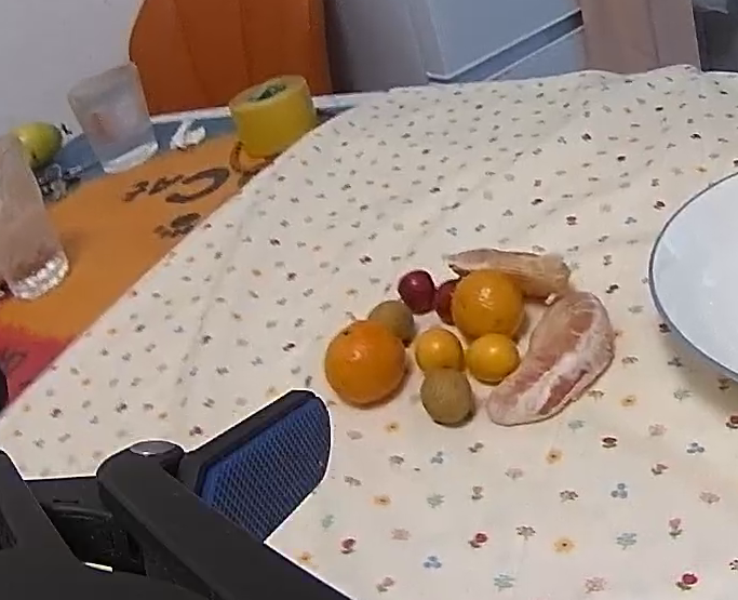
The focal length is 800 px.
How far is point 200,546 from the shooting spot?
76mm

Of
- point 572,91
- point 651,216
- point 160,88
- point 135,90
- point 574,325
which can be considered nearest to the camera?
point 574,325

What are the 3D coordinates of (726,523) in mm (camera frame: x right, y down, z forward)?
(134, 91, 285)

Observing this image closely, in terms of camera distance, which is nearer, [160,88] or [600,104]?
[600,104]

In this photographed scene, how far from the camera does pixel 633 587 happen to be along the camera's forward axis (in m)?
0.280

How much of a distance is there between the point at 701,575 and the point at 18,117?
1428 millimetres

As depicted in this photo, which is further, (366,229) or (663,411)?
(366,229)

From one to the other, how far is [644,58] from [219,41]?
78.9 centimetres

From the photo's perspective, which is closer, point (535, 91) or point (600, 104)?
point (600, 104)

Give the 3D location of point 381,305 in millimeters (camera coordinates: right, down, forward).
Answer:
(7, 3, 450)

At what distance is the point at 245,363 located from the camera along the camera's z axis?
489 millimetres

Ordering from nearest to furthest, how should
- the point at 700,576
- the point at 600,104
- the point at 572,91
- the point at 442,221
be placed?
the point at 700,576
the point at 442,221
the point at 600,104
the point at 572,91

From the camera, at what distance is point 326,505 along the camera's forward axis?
37.0cm

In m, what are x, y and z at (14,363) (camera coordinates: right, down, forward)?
(-0.281, 0.055, 0.589)

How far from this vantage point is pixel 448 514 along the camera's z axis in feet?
1.128

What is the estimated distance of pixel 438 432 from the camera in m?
0.386

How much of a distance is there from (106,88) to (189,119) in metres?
0.133

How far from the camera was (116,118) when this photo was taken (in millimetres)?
853

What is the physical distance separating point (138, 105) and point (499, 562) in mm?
711

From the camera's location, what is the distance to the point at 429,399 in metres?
0.384

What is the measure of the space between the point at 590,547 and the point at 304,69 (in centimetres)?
107.9

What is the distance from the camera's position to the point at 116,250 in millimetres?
695

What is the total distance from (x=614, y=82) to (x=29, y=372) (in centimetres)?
53.6
